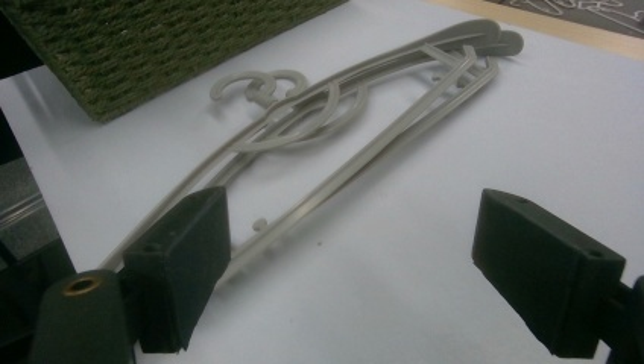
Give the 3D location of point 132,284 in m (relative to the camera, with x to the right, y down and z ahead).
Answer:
(-0.038, 0.020, 0.065)

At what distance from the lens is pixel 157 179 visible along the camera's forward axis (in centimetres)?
28.0

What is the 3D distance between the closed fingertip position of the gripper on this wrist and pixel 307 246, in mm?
122

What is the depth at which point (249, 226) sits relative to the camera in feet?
0.793

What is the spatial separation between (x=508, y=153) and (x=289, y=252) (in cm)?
19.1

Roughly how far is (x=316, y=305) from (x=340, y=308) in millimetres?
15

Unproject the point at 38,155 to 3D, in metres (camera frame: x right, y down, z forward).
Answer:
(-0.272, -0.026, 0.315)

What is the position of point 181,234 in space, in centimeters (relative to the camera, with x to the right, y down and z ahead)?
(-3.1, 1.1, 7.2)

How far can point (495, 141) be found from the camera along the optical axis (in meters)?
0.275

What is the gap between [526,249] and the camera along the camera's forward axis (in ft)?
0.255

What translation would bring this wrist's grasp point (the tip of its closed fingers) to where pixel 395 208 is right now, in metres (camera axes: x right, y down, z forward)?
(0.045, 0.013, 0.128)

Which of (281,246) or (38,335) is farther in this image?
(281,246)

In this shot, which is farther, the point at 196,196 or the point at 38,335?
the point at 196,196

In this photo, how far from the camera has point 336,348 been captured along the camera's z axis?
0.602ft

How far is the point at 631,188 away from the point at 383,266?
7.43 inches

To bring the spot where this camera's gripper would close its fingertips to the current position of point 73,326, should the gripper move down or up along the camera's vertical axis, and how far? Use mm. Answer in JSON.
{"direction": "down", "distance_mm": 17}

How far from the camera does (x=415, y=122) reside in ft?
0.976

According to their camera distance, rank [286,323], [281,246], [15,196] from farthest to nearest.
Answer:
[15,196]
[281,246]
[286,323]

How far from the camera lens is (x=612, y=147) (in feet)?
0.853

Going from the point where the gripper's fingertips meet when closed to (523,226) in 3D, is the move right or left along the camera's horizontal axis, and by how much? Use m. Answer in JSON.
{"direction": "right", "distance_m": 0.039}

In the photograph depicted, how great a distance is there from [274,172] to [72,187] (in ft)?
0.582

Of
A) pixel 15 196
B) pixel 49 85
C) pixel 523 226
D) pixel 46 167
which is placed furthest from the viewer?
pixel 15 196

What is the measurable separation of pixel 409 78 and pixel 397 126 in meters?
0.084

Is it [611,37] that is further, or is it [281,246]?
[611,37]

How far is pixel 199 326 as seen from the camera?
0.647ft

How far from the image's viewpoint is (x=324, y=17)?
18.05 inches

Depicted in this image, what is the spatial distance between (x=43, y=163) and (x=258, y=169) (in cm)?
21.0
